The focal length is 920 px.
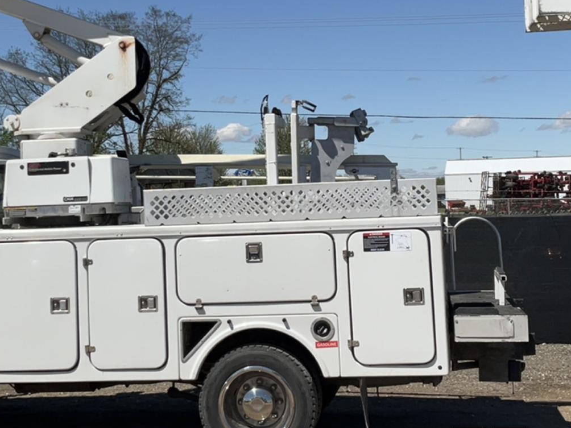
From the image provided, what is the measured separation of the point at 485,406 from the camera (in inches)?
346

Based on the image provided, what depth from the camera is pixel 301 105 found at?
24.4 ft

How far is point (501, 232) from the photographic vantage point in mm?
12034

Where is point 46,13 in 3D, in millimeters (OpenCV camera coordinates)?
(-2129, -1786, 8008)

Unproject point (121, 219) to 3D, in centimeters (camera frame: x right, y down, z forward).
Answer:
(-128, 4, 717)

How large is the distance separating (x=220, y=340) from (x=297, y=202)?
3.67 ft

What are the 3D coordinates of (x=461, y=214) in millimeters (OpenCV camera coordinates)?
(3325, -13, 17519)

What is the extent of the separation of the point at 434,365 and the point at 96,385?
247 centimetres

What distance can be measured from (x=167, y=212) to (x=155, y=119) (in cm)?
2798

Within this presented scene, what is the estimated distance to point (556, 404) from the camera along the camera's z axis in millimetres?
8843

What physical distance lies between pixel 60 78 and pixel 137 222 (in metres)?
2.55

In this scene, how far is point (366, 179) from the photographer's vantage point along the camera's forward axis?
7.09 metres

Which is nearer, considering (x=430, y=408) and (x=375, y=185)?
(x=375, y=185)

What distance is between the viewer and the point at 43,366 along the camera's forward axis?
677cm

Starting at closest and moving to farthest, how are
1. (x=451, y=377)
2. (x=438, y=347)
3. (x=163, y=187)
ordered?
(x=438, y=347)
(x=163, y=187)
(x=451, y=377)

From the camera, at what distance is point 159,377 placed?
6.69 m

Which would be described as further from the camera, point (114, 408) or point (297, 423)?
point (114, 408)

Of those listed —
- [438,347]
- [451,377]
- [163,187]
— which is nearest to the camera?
[438,347]

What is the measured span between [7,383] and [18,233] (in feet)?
3.59

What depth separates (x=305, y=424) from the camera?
652 cm

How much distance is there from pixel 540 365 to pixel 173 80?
25774 millimetres

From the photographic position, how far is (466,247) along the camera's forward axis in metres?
12.5

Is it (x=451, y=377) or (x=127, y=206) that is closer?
(x=127, y=206)
